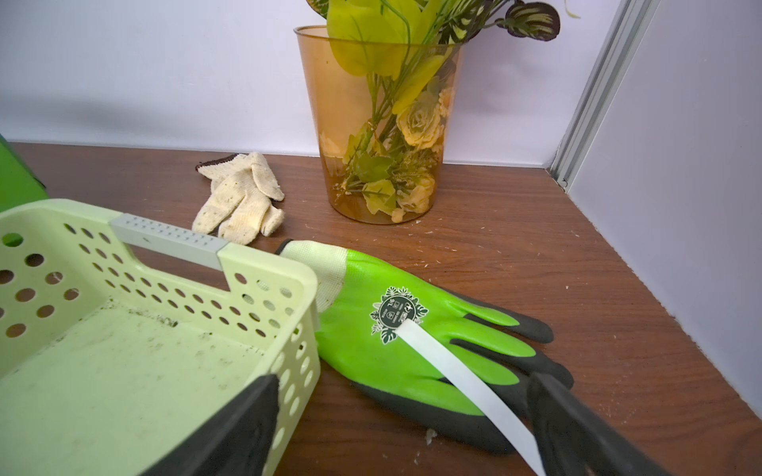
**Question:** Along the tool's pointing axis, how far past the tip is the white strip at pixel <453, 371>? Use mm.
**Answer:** 56

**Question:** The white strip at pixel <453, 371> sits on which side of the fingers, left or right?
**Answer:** right

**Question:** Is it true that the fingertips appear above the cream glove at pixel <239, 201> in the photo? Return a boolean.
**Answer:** false

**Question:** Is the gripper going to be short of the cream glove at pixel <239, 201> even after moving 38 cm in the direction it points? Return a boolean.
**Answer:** false

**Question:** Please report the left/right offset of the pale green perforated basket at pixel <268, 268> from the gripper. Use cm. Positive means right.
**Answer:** -6.8

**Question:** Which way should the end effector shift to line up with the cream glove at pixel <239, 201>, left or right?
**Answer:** left

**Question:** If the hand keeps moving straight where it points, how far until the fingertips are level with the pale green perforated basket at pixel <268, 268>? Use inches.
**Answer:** 2.4

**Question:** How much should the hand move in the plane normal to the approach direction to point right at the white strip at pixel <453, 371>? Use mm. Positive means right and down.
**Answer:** [40, 60]

